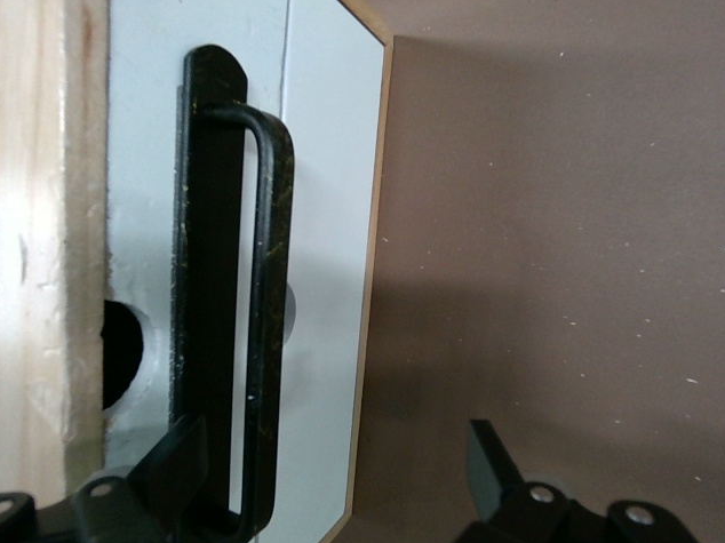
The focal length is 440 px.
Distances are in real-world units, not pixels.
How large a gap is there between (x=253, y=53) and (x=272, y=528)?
0.760 feet

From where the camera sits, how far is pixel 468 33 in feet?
0.90

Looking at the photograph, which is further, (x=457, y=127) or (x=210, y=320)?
(x=457, y=127)

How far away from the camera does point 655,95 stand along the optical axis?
0.23 meters

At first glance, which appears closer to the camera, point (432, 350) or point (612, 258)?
point (612, 258)

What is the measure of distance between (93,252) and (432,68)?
236 mm

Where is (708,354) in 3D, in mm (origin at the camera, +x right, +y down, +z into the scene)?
(181, 44, 228)

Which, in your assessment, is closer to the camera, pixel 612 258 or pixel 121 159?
pixel 121 159

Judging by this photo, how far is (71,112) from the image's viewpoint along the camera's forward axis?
11.7 cm

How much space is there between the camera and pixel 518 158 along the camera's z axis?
265 mm

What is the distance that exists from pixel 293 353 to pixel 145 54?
15.0 cm

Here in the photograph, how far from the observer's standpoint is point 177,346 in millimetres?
155

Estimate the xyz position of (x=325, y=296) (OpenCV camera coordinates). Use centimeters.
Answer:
(-2.1, 1.5, 25.7)

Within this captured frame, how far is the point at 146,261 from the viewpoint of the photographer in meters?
0.14

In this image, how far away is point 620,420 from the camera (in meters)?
0.25

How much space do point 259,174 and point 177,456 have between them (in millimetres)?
90

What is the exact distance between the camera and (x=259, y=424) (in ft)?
0.51
